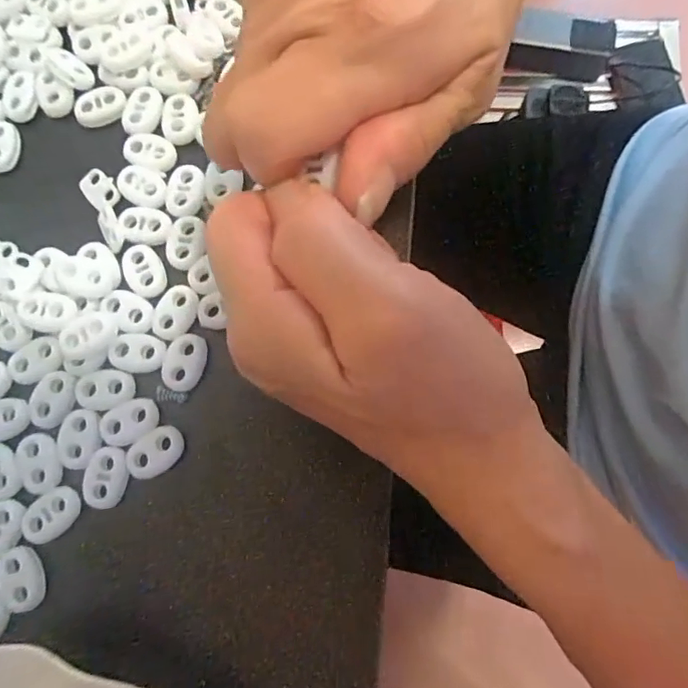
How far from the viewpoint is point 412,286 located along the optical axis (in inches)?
4.95

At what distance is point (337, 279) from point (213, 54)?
162mm

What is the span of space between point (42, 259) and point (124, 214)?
1.49 inches

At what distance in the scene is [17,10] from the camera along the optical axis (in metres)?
0.240

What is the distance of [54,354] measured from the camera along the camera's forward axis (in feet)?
0.689

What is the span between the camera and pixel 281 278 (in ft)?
0.431

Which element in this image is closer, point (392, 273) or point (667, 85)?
point (392, 273)

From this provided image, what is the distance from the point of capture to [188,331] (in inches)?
8.31

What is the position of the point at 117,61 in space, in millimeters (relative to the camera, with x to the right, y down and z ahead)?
(-98, -122, 229)

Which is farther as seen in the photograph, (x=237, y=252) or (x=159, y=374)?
(x=159, y=374)

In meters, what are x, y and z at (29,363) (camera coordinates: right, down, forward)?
(-0.124, 0.008, 0.209)

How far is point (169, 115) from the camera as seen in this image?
227 mm

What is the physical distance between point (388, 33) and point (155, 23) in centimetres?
16.0

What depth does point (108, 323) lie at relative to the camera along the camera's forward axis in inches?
8.04

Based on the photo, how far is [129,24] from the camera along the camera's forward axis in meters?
0.237

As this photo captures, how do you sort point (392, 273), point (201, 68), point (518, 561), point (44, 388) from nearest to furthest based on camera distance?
point (392, 273), point (518, 561), point (44, 388), point (201, 68)

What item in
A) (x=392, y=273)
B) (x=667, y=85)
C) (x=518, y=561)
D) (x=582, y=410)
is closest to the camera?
(x=392, y=273)

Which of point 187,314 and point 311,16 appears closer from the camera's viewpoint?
point 311,16

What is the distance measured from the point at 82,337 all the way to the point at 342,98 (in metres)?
0.134

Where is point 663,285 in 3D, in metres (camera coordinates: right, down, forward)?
(0.162, -0.030, 0.270)

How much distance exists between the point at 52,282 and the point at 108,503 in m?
0.091

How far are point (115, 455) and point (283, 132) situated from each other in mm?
135

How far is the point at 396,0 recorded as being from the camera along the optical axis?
0.128 m
